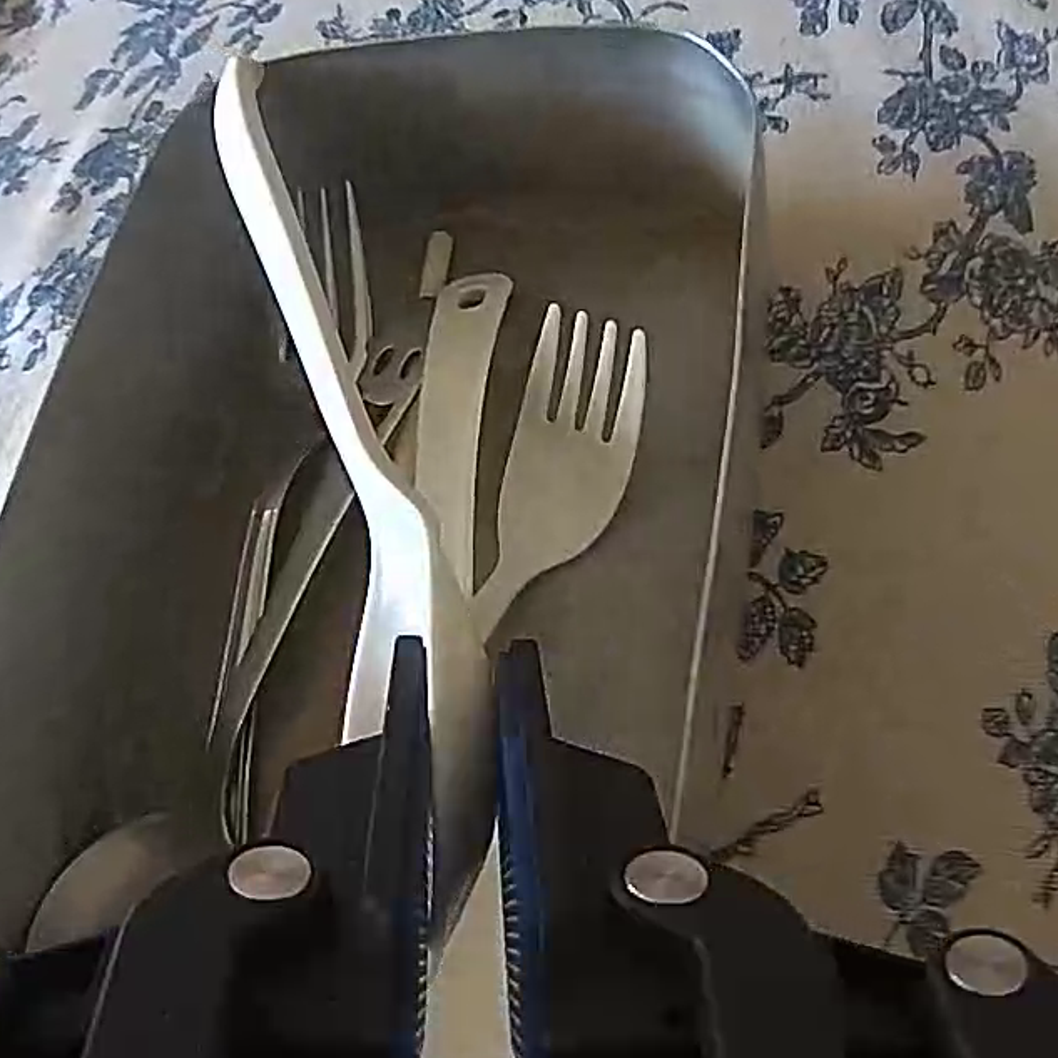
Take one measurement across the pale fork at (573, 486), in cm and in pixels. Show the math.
Real size: about 2.2 cm
Endpoints: (506, 470), (621, 499)
Size in the image = sqrt((621 - 506)^2 + (499 - 470)^2) = 119 px
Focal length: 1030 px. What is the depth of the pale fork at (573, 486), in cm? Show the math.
Distance from the camera = focal length * real size / size in the image = 1030 * 2.2 / 119 = 19.0 cm
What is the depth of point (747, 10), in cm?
25.1
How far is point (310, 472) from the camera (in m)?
0.214
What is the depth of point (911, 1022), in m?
0.065
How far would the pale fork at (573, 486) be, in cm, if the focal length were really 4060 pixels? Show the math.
Distance from the camera = focal length * real size / size in the image = 4060 * 2.2 / 119 = 75.1 cm
